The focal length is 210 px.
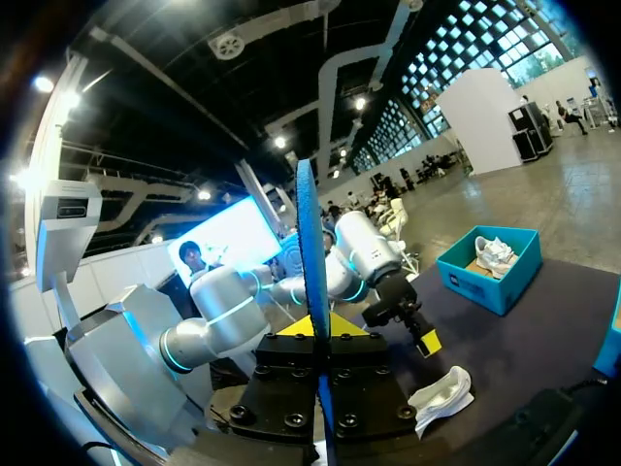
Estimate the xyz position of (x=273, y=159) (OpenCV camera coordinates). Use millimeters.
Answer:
(-1754, -2715, 6504)

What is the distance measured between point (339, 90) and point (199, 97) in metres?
3.898

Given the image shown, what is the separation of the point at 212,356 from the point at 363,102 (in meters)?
7.486

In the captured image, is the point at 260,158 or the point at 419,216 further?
the point at 260,158

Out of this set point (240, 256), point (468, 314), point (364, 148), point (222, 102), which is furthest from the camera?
point (364, 148)

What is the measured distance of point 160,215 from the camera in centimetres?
455.8

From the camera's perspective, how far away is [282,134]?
5.693m

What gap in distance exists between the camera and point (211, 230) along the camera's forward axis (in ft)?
5.695

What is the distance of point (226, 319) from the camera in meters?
0.347

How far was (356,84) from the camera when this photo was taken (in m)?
4.889

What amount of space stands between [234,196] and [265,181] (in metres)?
1.200

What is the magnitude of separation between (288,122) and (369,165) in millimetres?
3455

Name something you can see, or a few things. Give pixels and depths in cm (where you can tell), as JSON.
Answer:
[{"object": "white shoe", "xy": [441, 393], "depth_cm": 32.5}, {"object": "insole", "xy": [310, 282]}]

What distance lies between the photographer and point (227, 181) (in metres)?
5.896

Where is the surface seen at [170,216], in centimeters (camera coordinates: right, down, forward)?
(-463.1, -68.6, 485.2)

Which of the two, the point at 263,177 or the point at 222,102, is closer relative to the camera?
the point at 222,102

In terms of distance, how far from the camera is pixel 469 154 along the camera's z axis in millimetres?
4605

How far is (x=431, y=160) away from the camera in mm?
6435
